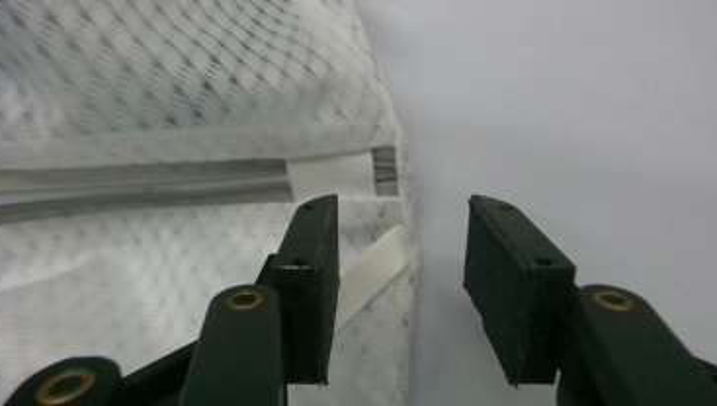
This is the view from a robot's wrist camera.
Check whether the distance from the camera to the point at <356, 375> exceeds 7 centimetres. yep
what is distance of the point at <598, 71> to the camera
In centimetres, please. 16.6 centimetres
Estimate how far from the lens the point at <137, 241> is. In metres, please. 0.123 metres
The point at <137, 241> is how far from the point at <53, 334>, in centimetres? 3.0 centimetres
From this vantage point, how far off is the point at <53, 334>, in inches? 4.1 inches
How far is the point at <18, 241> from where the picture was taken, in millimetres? 123 millimetres
